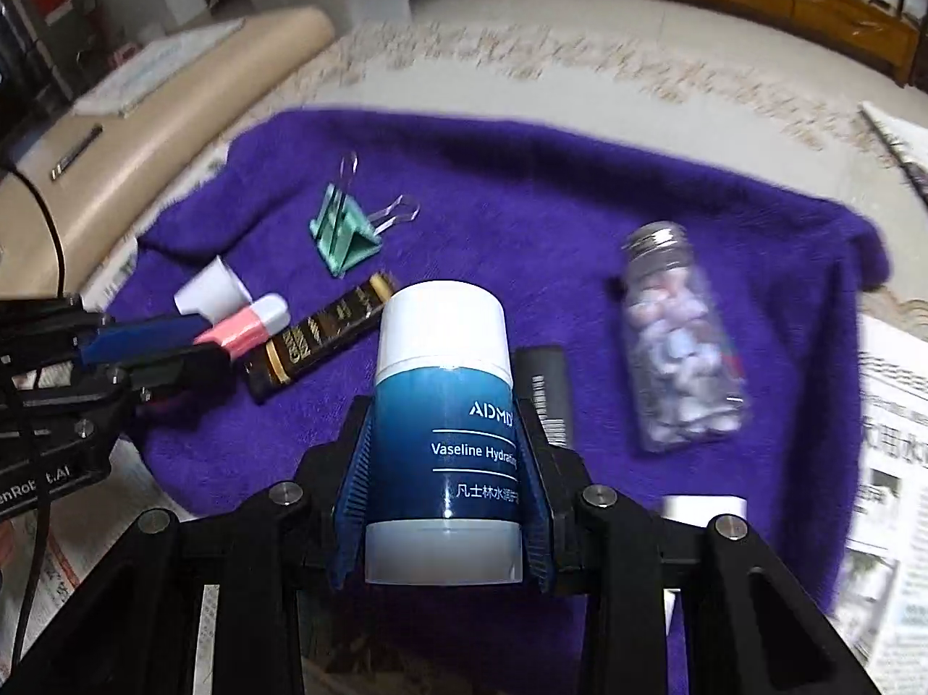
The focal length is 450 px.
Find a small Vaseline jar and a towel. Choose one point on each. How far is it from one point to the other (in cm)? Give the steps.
Small Vaseline jar: at (444, 458), depth ≈ 8.8 cm
Towel: at (528, 213), depth ≈ 21.4 cm
Gap in the image plane ≈ 8.6 cm
Depth gap = 21.4 - 8.8 = 12.6 cm
Total distance = sqrt(gap in the image plane^2 + depth gap^2) = sqrt(8.6^2 + 12.6^2) = 15.3 cm
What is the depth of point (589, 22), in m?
1.300
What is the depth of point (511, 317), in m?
0.182
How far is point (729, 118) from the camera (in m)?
0.245
